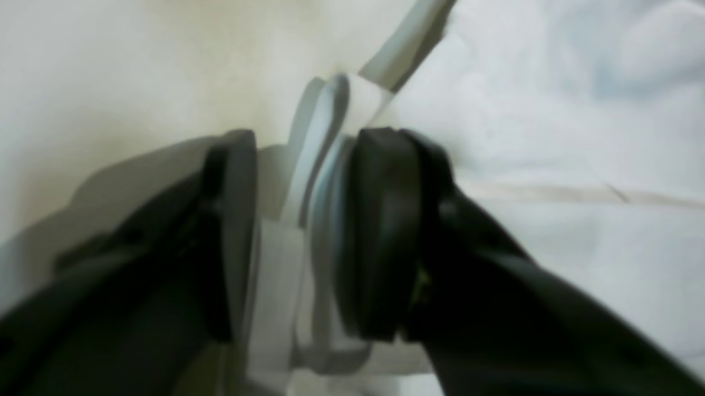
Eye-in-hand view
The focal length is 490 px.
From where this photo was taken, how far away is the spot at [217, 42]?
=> 4.5 inches
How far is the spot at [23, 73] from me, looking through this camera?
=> 3.7 inches
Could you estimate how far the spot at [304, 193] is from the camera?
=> 4.7 inches
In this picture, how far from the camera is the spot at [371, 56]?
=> 5.4 inches
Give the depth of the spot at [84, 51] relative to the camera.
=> 3.9 inches
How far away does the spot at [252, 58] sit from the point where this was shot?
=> 4.7 inches
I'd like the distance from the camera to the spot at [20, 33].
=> 3.7 inches
